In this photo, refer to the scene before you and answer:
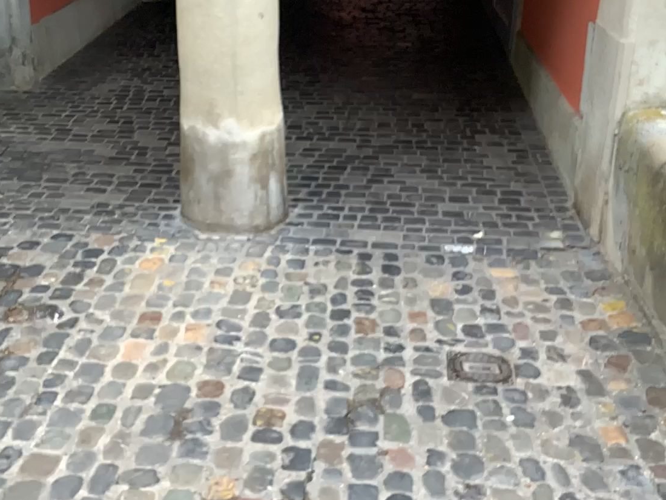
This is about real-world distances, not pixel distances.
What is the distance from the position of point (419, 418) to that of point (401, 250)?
117 cm

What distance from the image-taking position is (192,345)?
3.12m

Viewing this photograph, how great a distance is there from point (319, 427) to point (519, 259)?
140 cm

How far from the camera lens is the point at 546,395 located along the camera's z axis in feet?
9.60

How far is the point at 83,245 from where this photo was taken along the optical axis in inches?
150

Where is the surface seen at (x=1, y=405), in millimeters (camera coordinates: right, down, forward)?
(-958, 447, 2746)

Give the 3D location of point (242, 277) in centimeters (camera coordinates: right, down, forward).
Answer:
(-34, 10, 360)

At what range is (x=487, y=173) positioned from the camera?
4.63m

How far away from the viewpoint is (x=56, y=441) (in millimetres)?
2596

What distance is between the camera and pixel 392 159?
4771 mm

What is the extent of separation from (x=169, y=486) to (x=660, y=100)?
2304mm

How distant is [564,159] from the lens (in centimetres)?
447

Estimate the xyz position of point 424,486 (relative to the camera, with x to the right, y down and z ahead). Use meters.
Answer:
(0.23, 0.61, 2.50)

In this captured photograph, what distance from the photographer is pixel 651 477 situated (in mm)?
2555

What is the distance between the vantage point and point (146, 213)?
412cm
